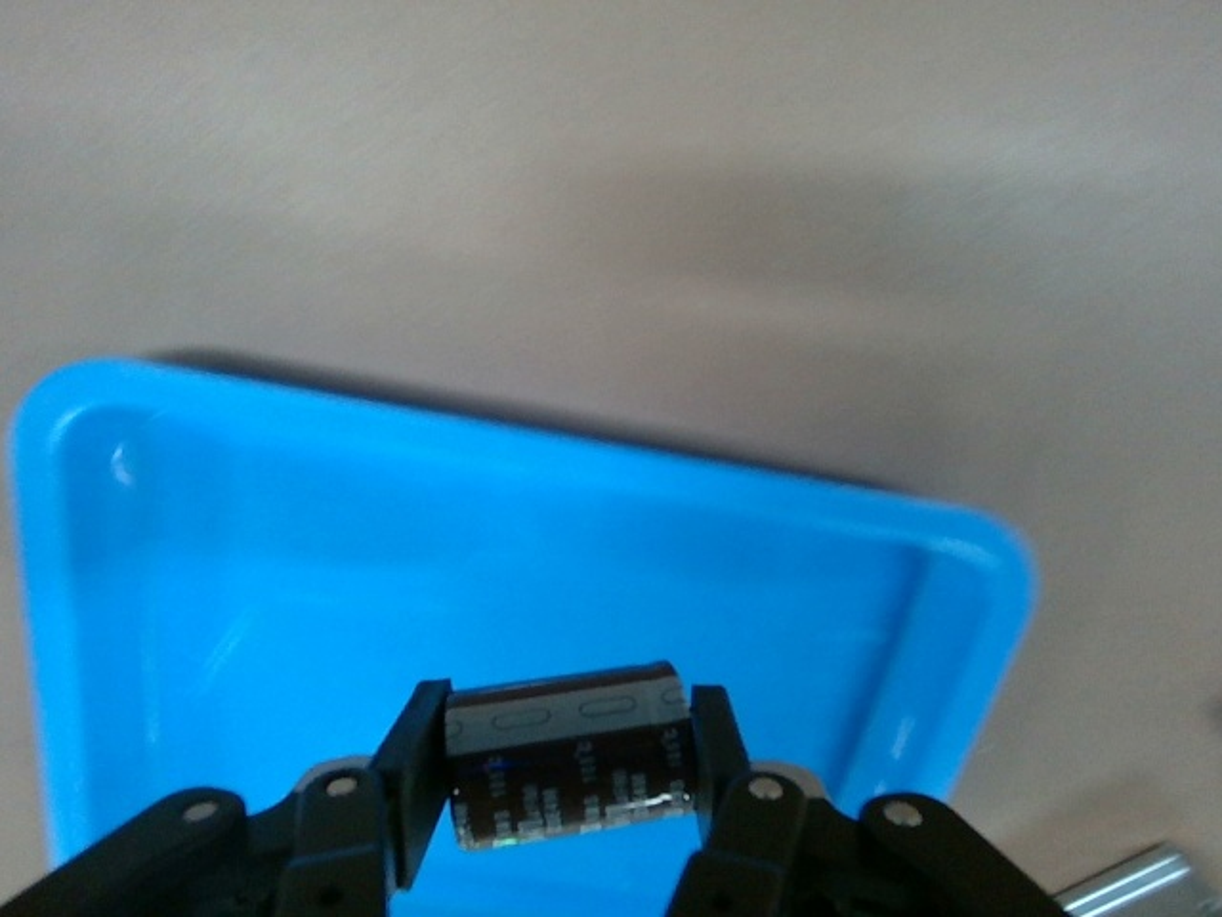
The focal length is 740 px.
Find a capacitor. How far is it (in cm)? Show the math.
Pixel: (583, 753)
Edges: (453, 773), (691, 738)
Size in the image = √((691 − 453)² + (773 − 738)²) = 241 px
Physical size ≈ 4.3 cm
Depth = focal length × physical size ÷ size in the image = 740 × 4.3 ÷ 241 = 13.2 cm
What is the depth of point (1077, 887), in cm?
33.8
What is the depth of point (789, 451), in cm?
26.1
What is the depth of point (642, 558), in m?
0.273
